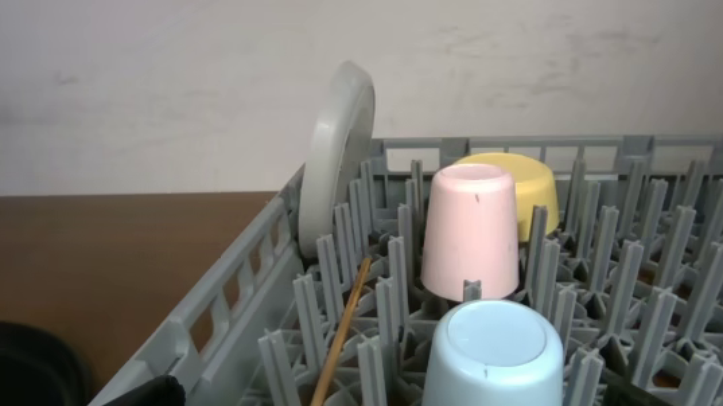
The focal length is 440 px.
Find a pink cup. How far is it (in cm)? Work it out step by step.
Location: (471, 239)
Edge pixels: (426, 232), (516, 232)
Size in pixels = 516 - 426 = 90 px
Actual size ≈ 6.3 cm
Distance from the camera = focal length × actual size / size in pixels = 440 × 6.3 / 90 = 30.8 cm
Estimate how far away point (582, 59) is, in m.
0.520
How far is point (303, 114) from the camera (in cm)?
59.2
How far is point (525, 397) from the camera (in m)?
0.178
